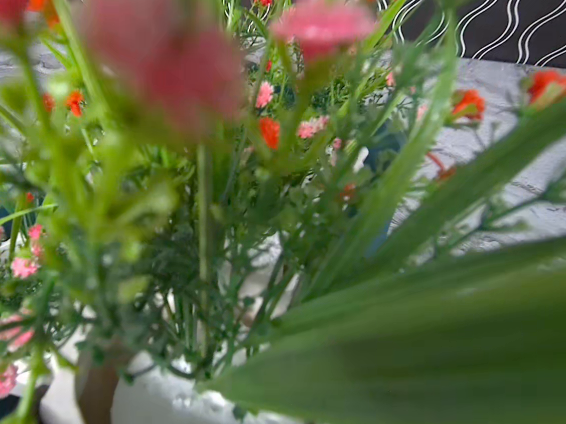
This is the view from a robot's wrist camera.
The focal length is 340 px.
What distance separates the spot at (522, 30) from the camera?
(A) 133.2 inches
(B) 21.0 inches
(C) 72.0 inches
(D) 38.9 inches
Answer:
(B) 21.0 inches
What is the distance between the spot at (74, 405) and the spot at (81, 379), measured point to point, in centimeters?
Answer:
0.7 centimeters.
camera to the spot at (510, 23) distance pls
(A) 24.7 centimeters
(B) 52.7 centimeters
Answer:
(B) 52.7 centimeters
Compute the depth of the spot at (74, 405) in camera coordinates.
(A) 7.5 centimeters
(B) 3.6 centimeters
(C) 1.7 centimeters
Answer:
(A) 7.5 centimeters
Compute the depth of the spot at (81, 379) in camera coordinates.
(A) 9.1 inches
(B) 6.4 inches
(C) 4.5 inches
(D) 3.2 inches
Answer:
(D) 3.2 inches
